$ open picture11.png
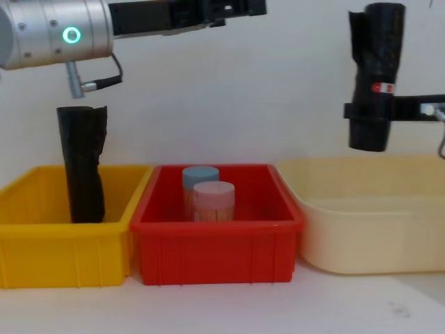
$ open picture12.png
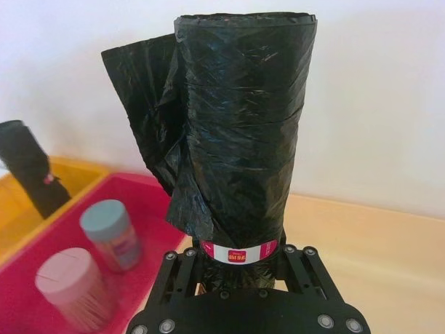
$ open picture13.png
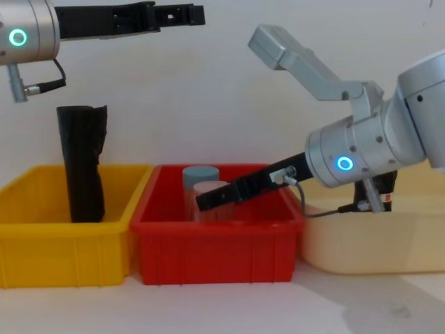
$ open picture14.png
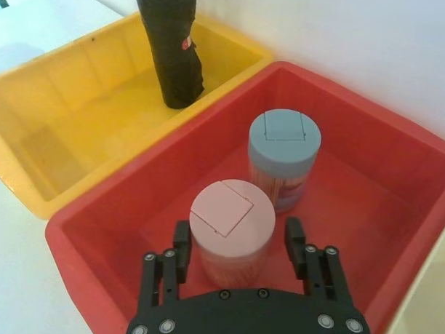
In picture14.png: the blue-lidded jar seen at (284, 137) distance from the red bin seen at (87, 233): 6.0 in
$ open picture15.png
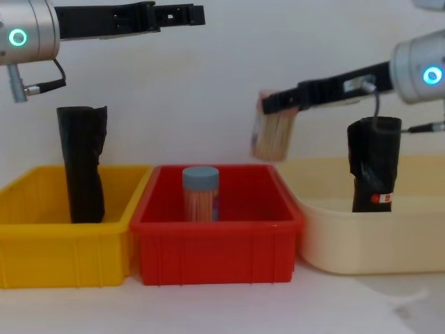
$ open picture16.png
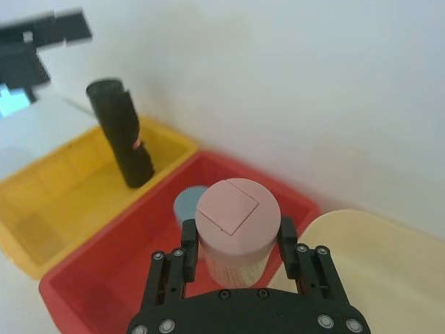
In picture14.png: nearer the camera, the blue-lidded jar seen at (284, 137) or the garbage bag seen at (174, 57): The blue-lidded jar
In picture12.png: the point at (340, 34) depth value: 9.1 in
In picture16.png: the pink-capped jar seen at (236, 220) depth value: 6.3 in
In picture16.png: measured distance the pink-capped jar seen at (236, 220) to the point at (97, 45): 16.7 in
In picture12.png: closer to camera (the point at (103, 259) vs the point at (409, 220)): The point at (409, 220)
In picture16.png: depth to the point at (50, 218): 16.3 in
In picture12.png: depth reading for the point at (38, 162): 15.4 in
